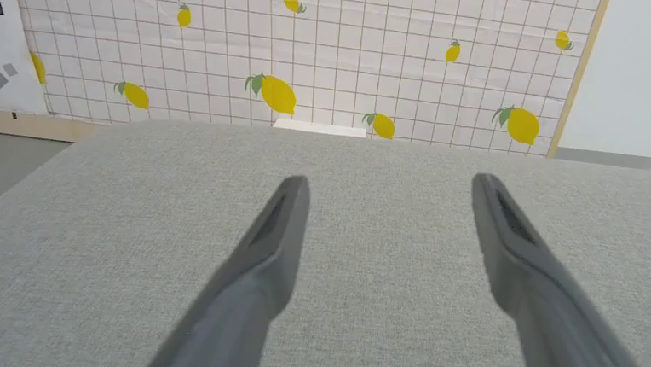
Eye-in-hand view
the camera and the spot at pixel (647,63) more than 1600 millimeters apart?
No
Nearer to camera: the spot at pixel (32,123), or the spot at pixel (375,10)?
The spot at pixel (375,10)
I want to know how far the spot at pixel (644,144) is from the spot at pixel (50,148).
~1618 millimeters
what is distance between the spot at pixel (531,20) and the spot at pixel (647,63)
~452 millimeters
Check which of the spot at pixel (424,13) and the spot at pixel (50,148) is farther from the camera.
The spot at pixel (50,148)
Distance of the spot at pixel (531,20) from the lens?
~814 millimeters
